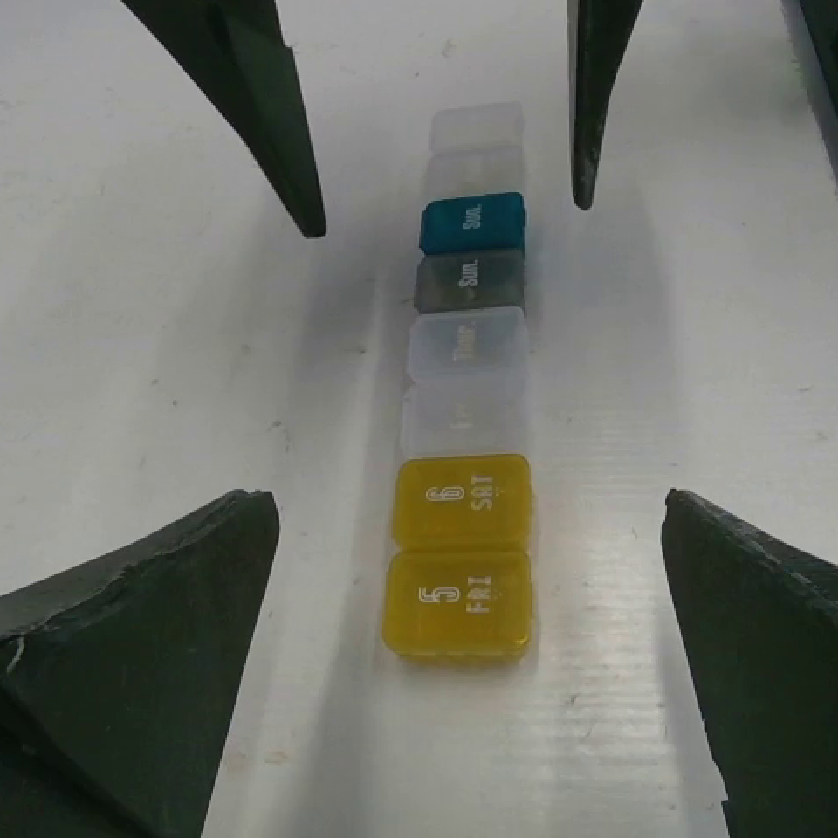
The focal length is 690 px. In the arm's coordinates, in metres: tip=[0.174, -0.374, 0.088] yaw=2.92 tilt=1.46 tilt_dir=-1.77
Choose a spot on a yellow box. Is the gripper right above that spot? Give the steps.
Yellow box: at (456, 606)
Where the gripper would land: (496, 580)
Offset right in the image ≈ -0.011 m
Offset up in the image ≈ -0.007 m
Image right, in the arm's axes = (cos(yaw), sin(yaw)) = (cos(2.92), sin(2.92)) = (-0.976, 0.220)
Image up, in the arm's axes = (-sin(yaw), cos(yaw)) = (-0.220, -0.976)
Move = offset right · image right + offset up · image up = -0.011 · (-0.976, 0.220) + (-0.007) · (-0.220, -0.976) = (0.012, 0.004) m
Goal = tip + move = (0.174, -0.374) + (0.012, 0.004) = (0.186, -0.370) m
Distance to move = √(0.012² + 0.004²) = 0.013 m
Lined up (within 0.02 m)? 0.013 < 0.02, so yes
